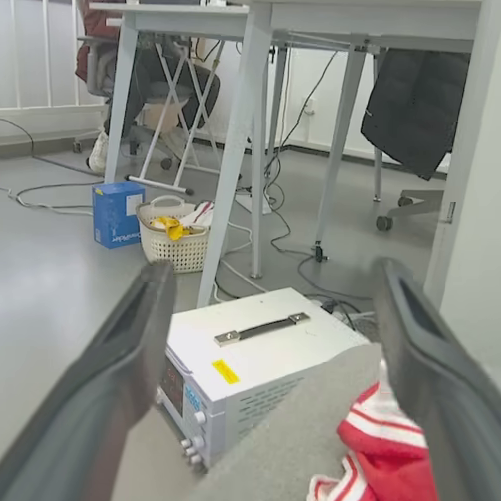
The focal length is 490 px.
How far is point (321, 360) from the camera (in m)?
0.768
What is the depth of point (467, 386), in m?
0.075
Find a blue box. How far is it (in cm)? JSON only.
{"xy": [117, 196], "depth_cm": 146.4}
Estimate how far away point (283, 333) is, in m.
0.828
